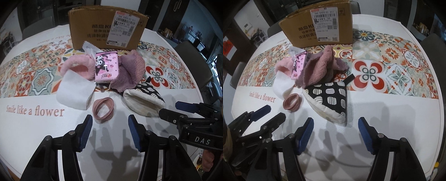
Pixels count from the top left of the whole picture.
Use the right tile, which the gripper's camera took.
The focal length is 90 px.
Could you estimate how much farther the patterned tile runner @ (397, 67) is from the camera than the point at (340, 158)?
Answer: 4.6 cm
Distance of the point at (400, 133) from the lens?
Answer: 13.8 cm
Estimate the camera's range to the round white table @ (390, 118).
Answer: 15.5 cm
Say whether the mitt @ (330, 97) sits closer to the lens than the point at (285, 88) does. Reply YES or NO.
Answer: YES
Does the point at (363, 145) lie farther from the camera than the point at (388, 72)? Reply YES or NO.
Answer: NO
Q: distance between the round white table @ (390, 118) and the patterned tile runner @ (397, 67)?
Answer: 15.0 cm
